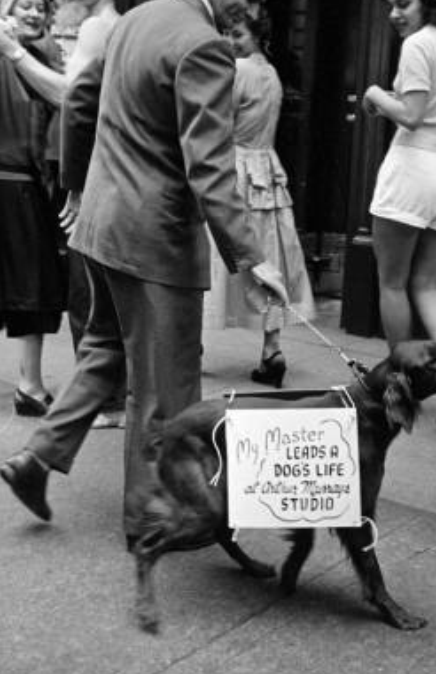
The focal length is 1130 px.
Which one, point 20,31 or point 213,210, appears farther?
point 20,31

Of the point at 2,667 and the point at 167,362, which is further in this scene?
the point at 167,362

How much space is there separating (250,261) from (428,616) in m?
1.16

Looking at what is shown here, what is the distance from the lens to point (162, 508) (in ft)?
10.9

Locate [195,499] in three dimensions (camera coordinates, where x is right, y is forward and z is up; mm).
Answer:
(-63, 3264, -462)

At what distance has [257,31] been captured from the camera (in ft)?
19.3

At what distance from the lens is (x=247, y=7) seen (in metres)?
3.51

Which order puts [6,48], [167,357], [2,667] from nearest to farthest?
[2,667]
[167,357]
[6,48]

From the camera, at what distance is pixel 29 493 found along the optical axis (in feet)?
12.5

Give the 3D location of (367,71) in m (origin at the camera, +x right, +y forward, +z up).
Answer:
(0.93, 6.94, 1.64)

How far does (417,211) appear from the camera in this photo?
507 cm

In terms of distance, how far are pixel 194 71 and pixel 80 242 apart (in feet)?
2.24

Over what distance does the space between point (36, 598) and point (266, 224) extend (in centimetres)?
289

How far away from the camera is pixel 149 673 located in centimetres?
296

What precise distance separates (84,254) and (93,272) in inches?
8.2

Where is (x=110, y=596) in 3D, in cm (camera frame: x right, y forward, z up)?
(-32, 341, -77)

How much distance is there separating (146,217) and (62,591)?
1147 millimetres

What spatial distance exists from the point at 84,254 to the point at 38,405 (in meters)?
1.78

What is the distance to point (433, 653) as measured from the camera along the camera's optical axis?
122 inches

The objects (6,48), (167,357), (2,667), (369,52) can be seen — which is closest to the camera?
(2,667)

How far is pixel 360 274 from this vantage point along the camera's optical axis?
7.09 meters

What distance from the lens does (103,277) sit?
12.5ft

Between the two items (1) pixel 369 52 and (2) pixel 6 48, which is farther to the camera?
(1) pixel 369 52
